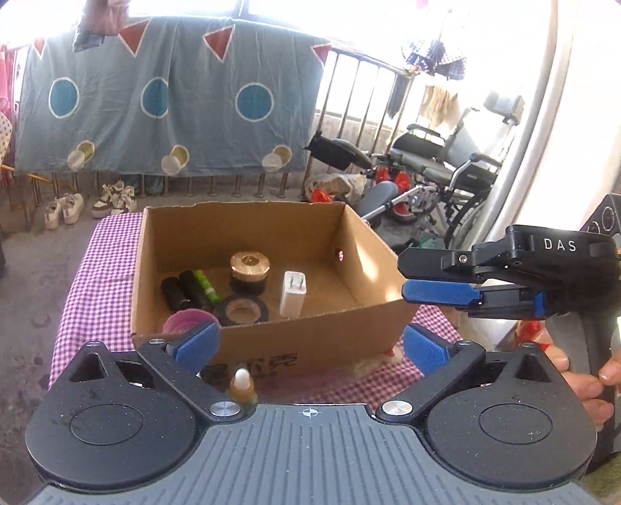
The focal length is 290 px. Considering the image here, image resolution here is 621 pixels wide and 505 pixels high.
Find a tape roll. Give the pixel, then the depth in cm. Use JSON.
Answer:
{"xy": [241, 310], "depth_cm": 35.0}

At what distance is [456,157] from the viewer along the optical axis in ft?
4.751

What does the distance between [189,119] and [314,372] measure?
1370 millimetres

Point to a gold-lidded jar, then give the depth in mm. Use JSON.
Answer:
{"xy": [250, 269], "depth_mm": 365}

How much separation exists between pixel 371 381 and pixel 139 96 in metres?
1.472

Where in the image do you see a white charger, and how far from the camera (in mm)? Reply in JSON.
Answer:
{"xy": [293, 298], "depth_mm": 347}

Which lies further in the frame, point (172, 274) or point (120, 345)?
point (172, 274)

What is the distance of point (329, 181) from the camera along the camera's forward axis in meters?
1.606

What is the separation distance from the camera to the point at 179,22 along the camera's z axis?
91.3cm

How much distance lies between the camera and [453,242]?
50.61 inches

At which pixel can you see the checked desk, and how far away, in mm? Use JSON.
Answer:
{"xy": [88, 280], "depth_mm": 323}

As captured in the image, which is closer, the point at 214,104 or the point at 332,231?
the point at 332,231

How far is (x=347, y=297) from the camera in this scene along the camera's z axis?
1.365ft

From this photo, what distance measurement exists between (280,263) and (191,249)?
0.139 m

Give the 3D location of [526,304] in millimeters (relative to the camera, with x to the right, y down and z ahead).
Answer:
(141, 32, 150)

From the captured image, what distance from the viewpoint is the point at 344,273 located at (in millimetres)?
435

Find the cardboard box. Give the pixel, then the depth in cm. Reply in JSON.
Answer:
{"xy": [272, 333], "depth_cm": 23.4}

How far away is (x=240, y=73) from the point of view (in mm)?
1194

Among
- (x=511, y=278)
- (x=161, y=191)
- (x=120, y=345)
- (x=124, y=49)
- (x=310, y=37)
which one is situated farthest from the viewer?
(x=161, y=191)

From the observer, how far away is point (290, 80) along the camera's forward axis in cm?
130.8

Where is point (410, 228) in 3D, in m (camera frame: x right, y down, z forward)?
(0.630, -0.174, 1.773)

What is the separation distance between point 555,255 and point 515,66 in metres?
1.847
